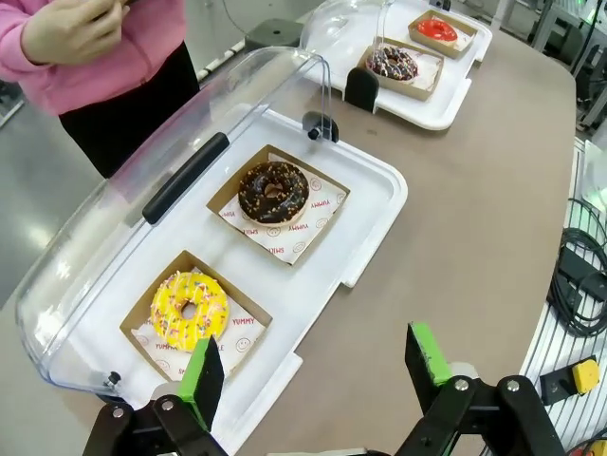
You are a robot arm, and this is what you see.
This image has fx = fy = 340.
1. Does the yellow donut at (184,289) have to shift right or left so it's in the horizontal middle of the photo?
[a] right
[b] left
a
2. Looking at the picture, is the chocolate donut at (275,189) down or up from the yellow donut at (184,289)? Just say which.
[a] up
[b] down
a
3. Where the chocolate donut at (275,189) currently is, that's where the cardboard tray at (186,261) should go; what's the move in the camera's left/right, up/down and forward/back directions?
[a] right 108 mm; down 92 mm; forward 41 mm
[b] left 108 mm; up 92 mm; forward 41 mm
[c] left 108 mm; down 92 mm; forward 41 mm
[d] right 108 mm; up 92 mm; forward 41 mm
d
